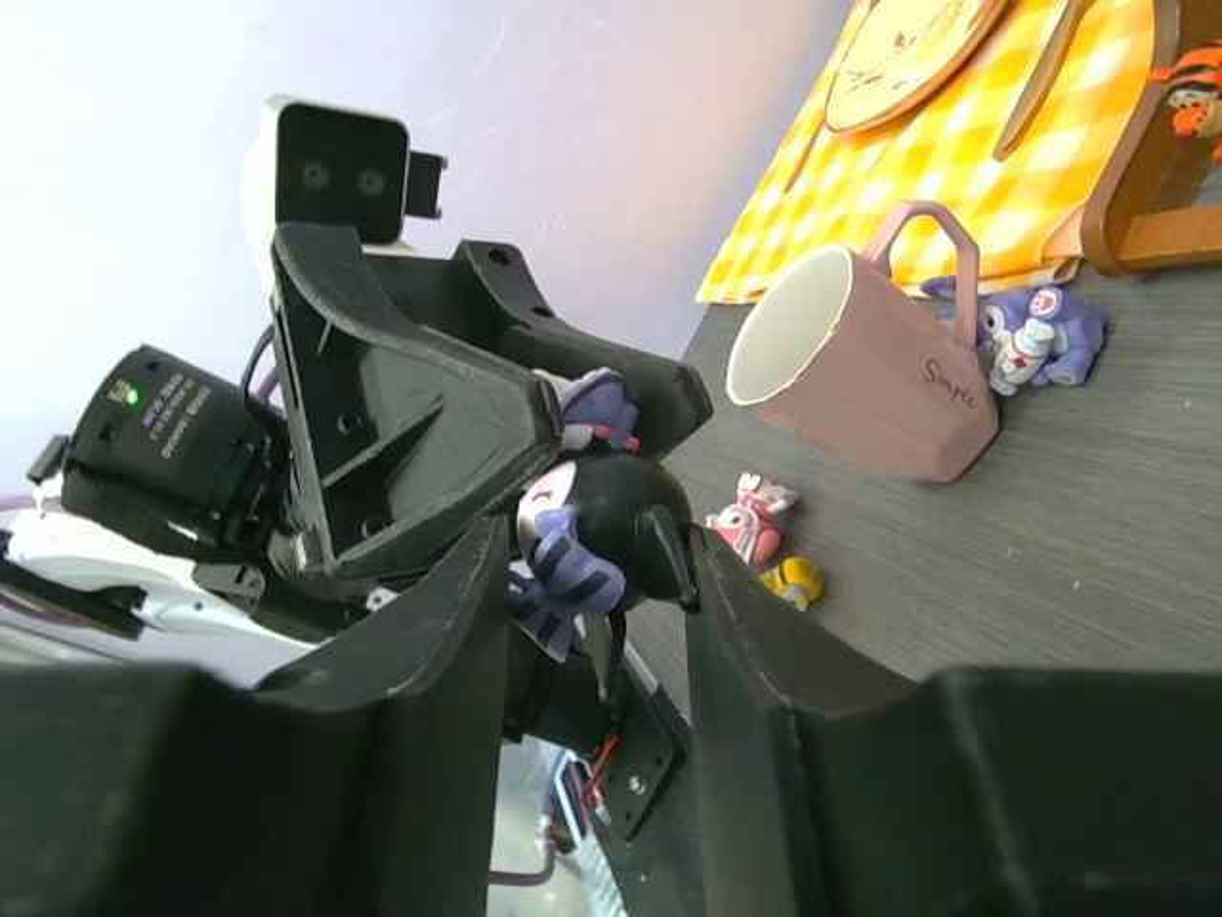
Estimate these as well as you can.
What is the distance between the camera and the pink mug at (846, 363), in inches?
approx. 12.0 inches
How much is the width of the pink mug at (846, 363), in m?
approx. 0.103 meters
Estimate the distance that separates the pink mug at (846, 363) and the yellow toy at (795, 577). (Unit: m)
approx. 0.138 meters
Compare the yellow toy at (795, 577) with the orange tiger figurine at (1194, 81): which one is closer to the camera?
the orange tiger figurine
